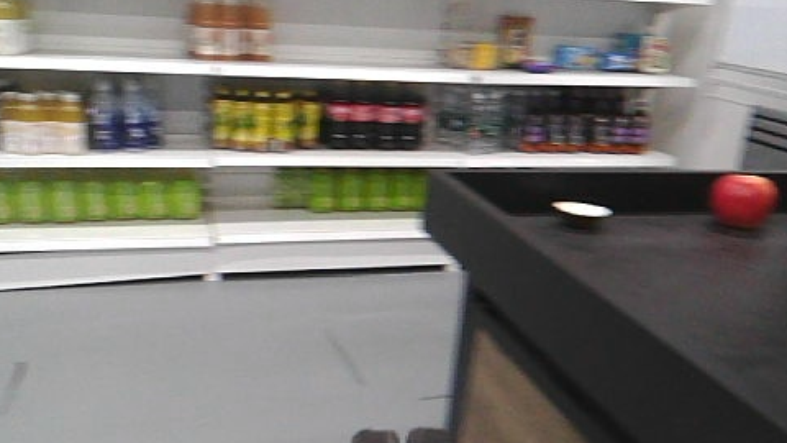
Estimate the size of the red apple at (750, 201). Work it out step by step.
Actual span ≈ 10.4 cm
Edges: (710, 201), (777, 201)
Apparent span = 777 - 710 = 67 px
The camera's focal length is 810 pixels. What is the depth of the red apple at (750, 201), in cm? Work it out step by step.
Distance from the camera = focal length · actual span / apparent span = 810 · 10.4 / 67 = 125.7 cm
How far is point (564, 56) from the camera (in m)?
3.266
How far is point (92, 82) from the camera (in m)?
2.838
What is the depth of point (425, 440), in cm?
11.3
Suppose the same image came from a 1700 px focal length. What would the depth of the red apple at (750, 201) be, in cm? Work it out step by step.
Distance from the camera = focal length · actual span / apparent span = 1700 · 10.4 / 67 = 263.9 cm
